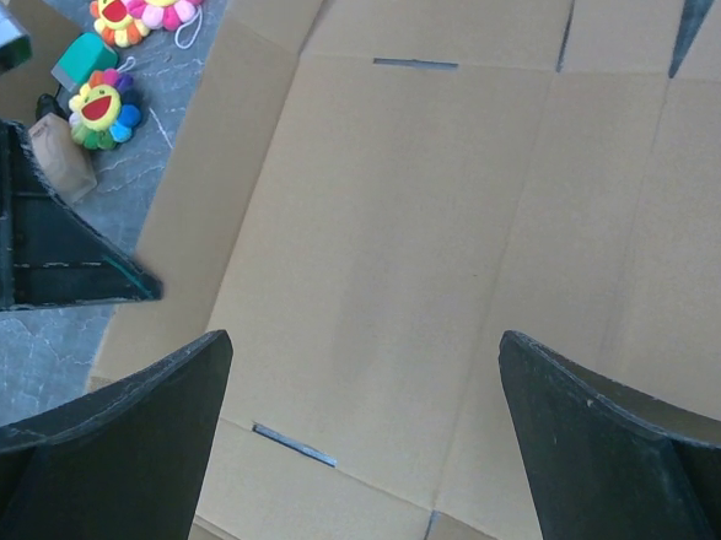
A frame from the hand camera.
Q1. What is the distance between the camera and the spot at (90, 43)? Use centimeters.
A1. The range from the camera to the spot at (90, 43) is 42.4 cm.

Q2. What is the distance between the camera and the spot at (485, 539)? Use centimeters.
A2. The range from the camera to the spot at (485, 539) is 23.6 cm.

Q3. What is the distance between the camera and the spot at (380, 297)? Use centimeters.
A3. The range from the camera to the spot at (380, 297) is 28.8 cm.

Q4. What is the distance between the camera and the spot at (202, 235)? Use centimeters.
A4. The range from the camera to the spot at (202, 235) is 33.6 cm.

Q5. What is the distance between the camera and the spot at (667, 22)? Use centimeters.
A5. The range from the camera to the spot at (667, 22) is 26.1 cm.

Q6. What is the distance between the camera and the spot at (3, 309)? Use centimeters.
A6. The range from the camera to the spot at (3, 309) is 24.8 cm.

